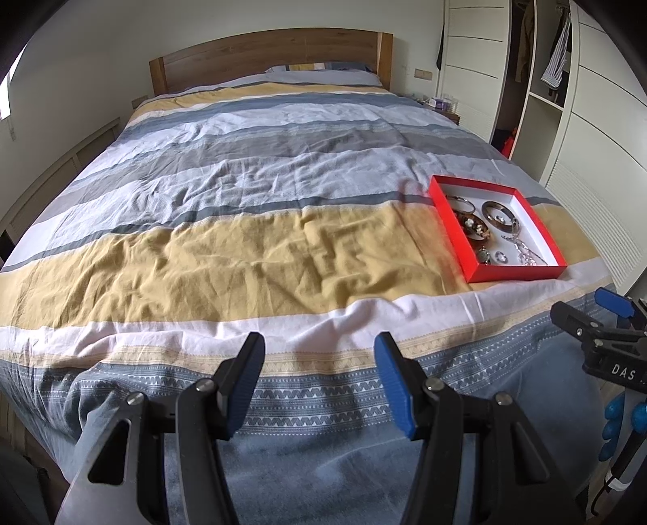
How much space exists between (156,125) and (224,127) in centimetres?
62.4

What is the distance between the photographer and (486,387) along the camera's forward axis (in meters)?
0.18

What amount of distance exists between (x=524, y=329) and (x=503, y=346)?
4.0 cm

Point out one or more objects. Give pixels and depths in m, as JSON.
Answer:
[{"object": "striped duvet", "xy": [242, 250], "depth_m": 0.297}]

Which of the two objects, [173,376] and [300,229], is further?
[300,229]

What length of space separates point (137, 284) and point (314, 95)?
1203 millimetres

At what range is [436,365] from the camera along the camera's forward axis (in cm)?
19.8

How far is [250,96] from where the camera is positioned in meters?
1.07

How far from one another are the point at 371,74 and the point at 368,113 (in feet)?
3.22

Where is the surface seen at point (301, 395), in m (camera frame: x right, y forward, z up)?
(-0.015, 0.184, -0.100)

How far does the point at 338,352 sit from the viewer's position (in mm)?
214

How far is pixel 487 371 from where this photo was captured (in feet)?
0.63

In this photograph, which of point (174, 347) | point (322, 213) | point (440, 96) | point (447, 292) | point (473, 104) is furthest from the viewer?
point (440, 96)

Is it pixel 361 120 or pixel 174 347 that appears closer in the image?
pixel 174 347

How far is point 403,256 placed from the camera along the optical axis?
29.3 centimetres

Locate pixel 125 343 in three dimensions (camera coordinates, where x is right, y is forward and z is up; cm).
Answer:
(-20.4, 19.3, -7.5)

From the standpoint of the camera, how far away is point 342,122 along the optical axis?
25.48 inches

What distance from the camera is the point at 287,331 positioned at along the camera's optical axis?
0.23m
